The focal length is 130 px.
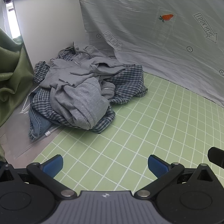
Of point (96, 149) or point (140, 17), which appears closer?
point (96, 149)

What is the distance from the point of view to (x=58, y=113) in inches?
14.54

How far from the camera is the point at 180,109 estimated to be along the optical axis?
0.44m

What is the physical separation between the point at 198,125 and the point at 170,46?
1.312 ft

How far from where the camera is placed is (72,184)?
25.8cm

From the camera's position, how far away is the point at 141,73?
475 millimetres

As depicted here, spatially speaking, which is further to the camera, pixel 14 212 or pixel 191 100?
pixel 191 100

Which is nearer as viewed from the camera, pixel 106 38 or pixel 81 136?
pixel 81 136

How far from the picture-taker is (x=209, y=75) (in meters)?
0.46

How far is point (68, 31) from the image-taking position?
545mm

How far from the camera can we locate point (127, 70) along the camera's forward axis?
0.47 m

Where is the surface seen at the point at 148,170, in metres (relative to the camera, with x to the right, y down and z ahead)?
(0.091, 0.140, 0.282)

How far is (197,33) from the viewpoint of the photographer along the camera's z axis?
390mm

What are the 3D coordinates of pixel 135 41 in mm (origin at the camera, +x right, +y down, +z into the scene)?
(131, -386, 612)

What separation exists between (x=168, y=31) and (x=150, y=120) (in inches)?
17.43

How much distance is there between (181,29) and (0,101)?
0.87m

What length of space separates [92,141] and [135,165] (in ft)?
0.45

